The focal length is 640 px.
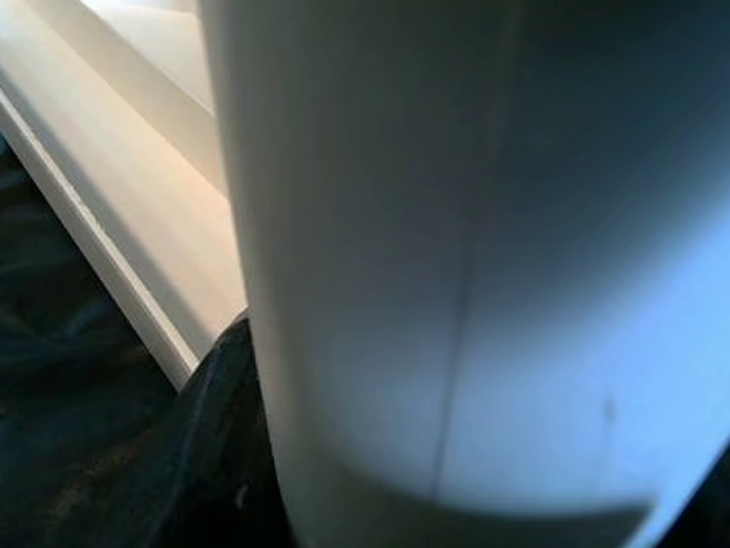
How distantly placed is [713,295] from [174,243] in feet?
0.537

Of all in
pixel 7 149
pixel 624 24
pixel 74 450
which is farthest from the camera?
pixel 7 149

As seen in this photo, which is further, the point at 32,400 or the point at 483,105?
the point at 32,400

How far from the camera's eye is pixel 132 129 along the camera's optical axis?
23.3 cm

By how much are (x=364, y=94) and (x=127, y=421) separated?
0.429 ft

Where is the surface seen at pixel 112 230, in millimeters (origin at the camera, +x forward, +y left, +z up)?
(192, 77, 13)

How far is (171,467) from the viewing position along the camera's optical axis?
0.060 metres

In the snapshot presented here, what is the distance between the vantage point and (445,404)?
58 mm

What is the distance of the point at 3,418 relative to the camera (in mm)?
152

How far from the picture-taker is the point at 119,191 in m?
0.207

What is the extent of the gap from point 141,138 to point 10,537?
0.142m

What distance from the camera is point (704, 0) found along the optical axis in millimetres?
38

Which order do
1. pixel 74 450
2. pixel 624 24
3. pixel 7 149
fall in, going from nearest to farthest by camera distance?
pixel 624 24 → pixel 74 450 → pixel 7 149

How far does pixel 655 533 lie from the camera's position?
62 millimetres

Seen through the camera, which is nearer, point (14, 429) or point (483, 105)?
point (483, 105)

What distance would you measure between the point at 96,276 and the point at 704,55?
17.9 cm

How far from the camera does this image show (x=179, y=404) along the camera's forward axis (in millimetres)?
68

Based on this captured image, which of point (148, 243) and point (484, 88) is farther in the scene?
point (148, 243)

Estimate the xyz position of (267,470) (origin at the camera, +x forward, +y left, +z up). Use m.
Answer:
(0.063, 0.010, -0.019)

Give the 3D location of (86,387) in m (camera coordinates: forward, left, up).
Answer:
(0.160, 0.069, -0.028)

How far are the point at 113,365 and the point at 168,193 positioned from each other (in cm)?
6.7

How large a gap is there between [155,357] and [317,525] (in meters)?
0.117

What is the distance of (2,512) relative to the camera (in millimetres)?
136
